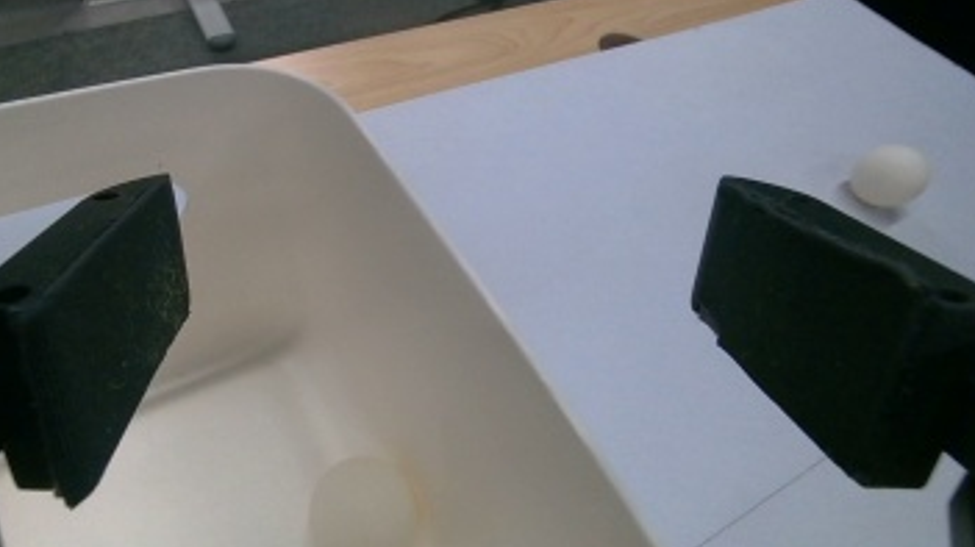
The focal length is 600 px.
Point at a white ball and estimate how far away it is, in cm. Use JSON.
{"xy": [890, 170], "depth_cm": 37.3}
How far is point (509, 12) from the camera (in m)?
0.53
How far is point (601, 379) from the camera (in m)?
0.29
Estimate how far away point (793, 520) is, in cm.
26.3
